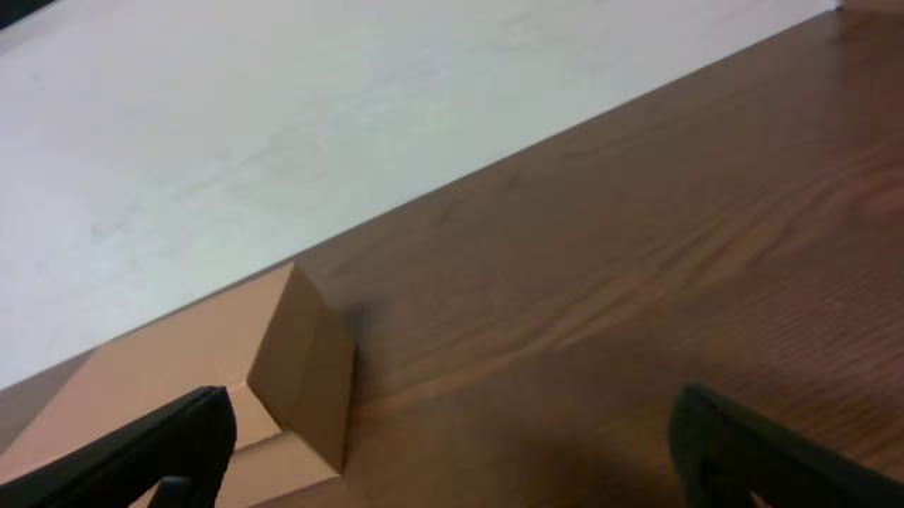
<question>Quick one: lateral offset from the jaws to the box located at <259, 340>?
A) right: 119 mm B) left: 119 mm</question>
<answer>B</answer>
<question>If the gripper moves 100 mm in the direction it points, is it still short of the box located at <259, 340>, or not?
A) No B) Yes</question>
<answer>B</answer>
